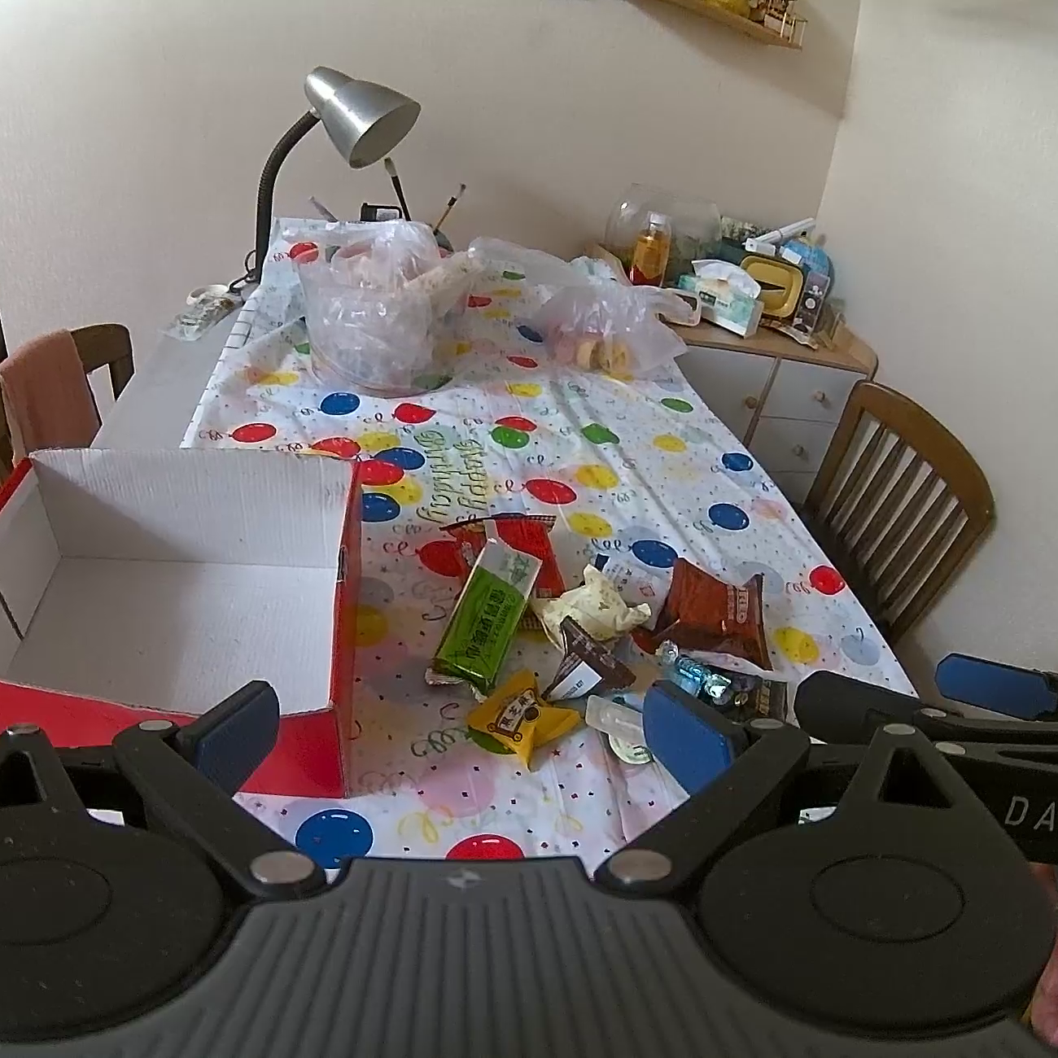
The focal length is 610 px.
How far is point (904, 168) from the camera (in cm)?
80.6
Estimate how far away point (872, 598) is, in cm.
99.9
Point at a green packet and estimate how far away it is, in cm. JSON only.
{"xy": [493, 601], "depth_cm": 41.6}
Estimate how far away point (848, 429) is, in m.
1.062
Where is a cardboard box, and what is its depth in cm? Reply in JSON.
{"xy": [123, 589], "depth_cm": 42.2}
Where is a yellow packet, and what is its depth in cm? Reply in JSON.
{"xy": [516, 714], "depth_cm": 36.7}
